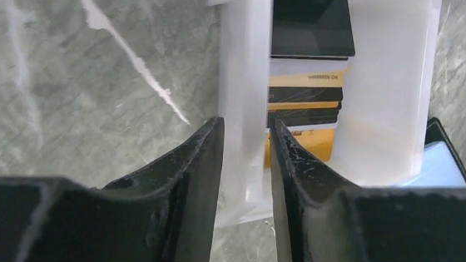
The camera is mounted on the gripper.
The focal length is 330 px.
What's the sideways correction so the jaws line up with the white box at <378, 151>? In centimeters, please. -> right by 8.0 cm
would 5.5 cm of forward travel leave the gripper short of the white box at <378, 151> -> nope
